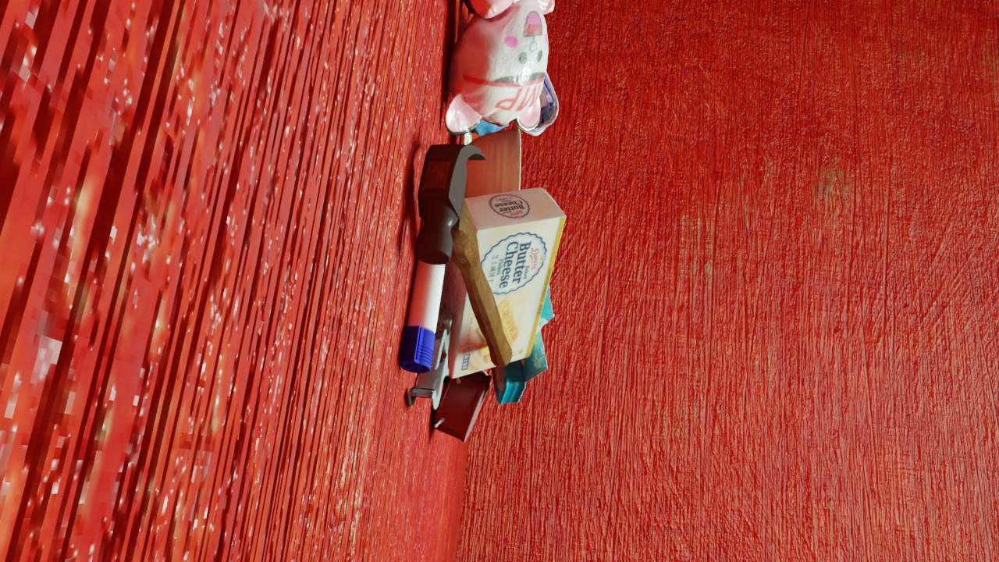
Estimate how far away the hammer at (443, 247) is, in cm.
64.1
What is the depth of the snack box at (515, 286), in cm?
77.0
